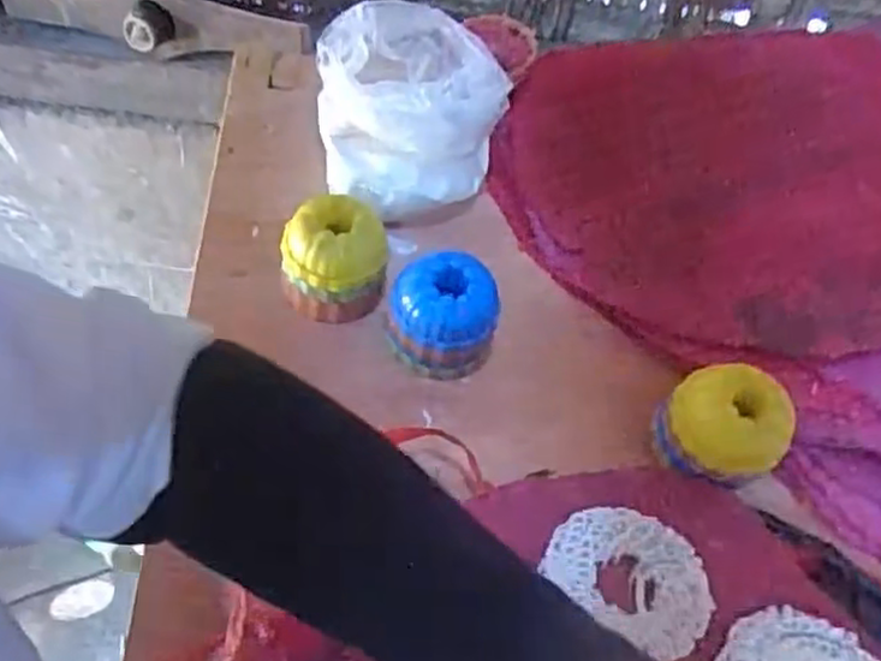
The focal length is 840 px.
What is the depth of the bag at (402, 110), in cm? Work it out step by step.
Endpoints: (403, 0), (403, 220)
Physical size ≈ 14.1 cm
Size in pixels = 220 − 0 = 220 px
Distance = focal length × physical size ÷ size in pixels = 840 × 14.1 ÷ 220 = 53.8 cm
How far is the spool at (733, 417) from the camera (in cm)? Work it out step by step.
Endpoints: (652, 424), (796, 424)
Physical size ≈ 7.6 cm
Size in pixels = 796 − 652 = 144 px
Distance = focal length × physical size ÷ size in pixels = 840 × 7.6 ÷ 144 = 44.3 cm
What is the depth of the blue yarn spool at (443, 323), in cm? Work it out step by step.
Endpoints: (443, 250), (443, 379)
Physical size ≈ 7.4 cm
Size in pixels = 379 − 250 = 129 px
Distance = focal length × physical size ÷ size in pixels = 840 × 7.4 ÷ 129 = 48.2 cm
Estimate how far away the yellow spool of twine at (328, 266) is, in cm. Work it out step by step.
Endpoints: (334, 194), (334, 324)
Physical size ≈ 7.7 cm
Size in pixels = 324 − 194 = 130 px
Distance = focal length × physical size ÷ size in pixels = 840 × 7.7 ÷ 130 = 49.8 cm
